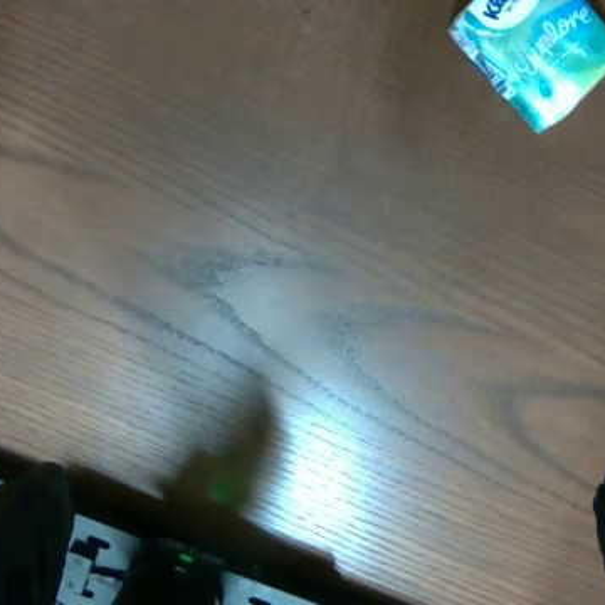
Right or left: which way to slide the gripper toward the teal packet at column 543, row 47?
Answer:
Right.
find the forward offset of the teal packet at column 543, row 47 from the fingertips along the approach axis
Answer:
22.6 centimetres.
